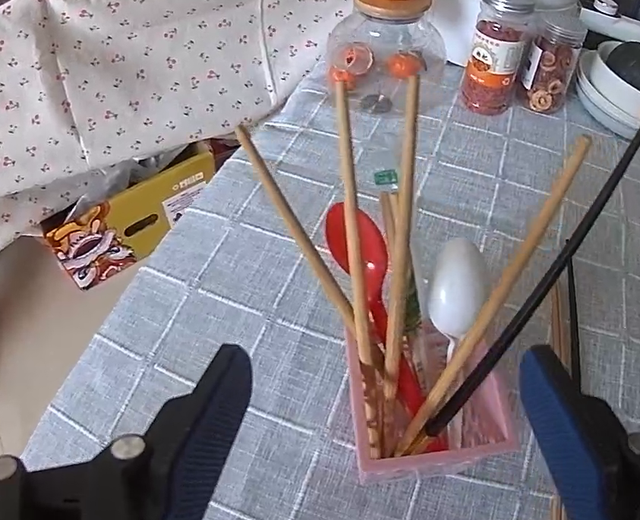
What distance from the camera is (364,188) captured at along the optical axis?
0.429 metres

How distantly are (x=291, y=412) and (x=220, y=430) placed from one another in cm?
22.1

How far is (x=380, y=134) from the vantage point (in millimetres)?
475

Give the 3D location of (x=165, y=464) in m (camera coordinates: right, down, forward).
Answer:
(-0.029, 0.037, 0.076)

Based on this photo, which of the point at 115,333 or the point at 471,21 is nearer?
the point at 115,333

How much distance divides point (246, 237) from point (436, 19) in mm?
363

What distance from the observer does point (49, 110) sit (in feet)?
1.644

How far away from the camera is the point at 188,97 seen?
610mm

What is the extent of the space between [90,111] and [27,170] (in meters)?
0.115

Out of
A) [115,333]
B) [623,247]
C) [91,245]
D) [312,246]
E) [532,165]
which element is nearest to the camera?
[312,246]

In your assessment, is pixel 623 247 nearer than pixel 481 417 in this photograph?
No

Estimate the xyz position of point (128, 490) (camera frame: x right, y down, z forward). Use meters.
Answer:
(-0.034, 0.040, 0.069)

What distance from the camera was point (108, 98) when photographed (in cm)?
54.4

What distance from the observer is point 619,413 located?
288 millimetres

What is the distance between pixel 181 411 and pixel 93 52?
0.568 metres

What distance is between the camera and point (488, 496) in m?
0.266

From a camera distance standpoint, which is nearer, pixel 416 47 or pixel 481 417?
pixel 481 417

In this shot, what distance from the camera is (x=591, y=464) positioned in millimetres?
67

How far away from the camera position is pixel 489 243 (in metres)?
0.389

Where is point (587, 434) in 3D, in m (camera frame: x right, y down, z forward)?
(0.050, 0.034, 0.074)

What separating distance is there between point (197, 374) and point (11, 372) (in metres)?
0.478

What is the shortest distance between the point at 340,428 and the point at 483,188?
0.875ft

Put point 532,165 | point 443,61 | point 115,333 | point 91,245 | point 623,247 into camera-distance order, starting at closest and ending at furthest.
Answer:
point 115,333
point 623,247
point 532,165
point 443,61
point 91,245
